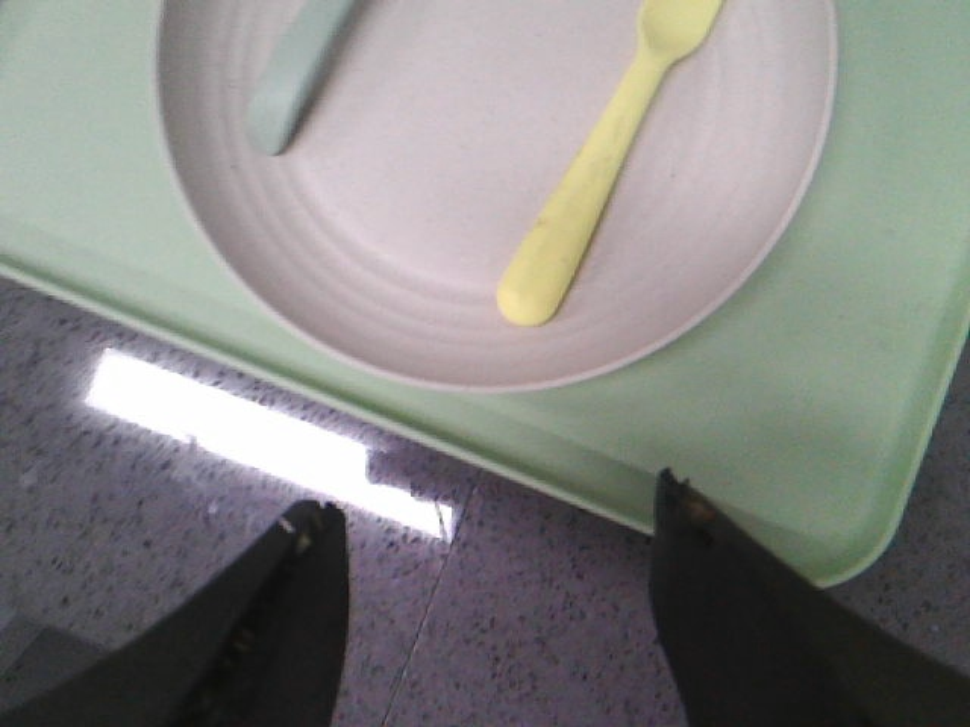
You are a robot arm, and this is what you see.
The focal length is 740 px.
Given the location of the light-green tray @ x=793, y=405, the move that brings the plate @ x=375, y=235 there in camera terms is 15.1 cm to the right, 6.1 cm down and 0.0 cm back.
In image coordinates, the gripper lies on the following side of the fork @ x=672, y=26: left.
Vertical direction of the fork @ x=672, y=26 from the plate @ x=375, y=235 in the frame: up
